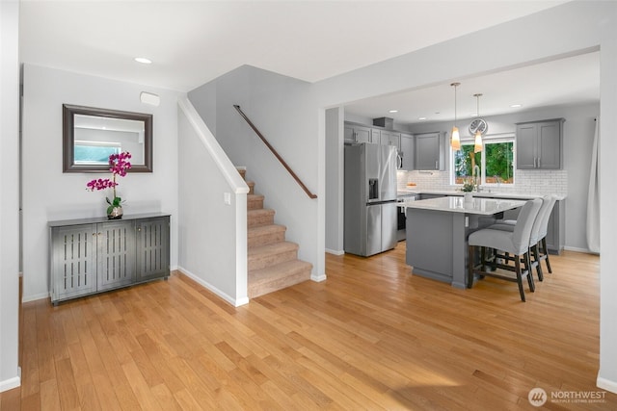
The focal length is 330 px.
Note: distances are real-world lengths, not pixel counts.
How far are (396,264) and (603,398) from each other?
9.61ft

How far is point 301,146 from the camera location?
410 centimetres

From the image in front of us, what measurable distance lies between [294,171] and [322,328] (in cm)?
207

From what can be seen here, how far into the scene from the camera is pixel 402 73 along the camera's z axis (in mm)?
3012

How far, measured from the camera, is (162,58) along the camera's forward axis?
10.4 ft

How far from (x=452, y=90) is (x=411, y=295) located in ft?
10.0

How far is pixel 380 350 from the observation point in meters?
2.43

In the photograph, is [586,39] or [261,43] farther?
[261,43]

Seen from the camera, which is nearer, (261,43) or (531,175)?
(261,43)

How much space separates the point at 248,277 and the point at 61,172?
227cm

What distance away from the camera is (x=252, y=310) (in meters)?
3.14

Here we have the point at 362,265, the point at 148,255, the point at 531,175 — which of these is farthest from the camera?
the point at 531,175

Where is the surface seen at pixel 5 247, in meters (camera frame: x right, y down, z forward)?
(-1.81, 0.25, 1.98)

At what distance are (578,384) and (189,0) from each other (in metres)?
3.43

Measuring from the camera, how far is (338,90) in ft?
11.8

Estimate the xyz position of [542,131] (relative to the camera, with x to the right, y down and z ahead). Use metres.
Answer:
(4.07, -1.29, 5.76)

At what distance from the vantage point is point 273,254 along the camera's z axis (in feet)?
12.9

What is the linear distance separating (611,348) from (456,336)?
937 millimetres

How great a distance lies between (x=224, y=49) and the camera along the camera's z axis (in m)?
2.94

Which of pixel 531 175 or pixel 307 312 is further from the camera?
pixel 531 175

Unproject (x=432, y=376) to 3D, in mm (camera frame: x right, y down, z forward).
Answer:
(792, 1097, 2115)

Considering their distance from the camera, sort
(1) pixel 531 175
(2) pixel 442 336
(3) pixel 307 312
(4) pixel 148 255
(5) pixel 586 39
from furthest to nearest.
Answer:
(1) pixel 531 175 > (4) pixel 148 255 > (3) pixel 307 312 > (2) pixel 442 336 > (5) pixel 586 39

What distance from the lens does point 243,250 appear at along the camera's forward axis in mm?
3246
